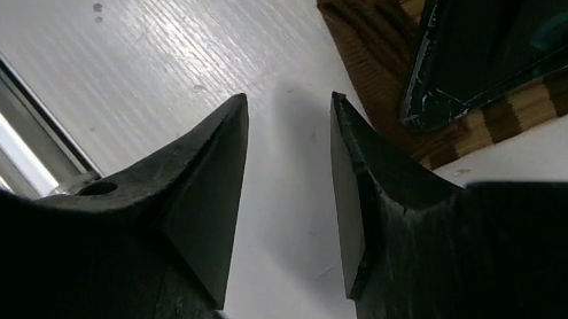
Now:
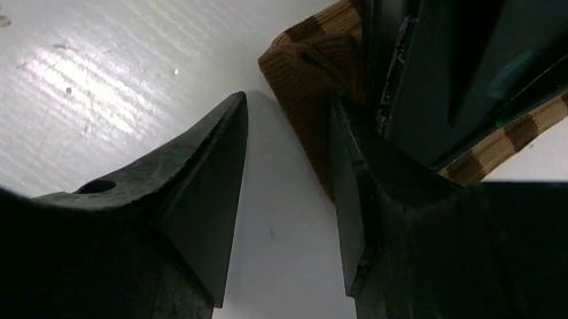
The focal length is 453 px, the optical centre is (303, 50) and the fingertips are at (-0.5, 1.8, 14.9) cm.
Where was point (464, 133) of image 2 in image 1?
[502, 77]
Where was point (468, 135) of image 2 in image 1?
[506, 80]
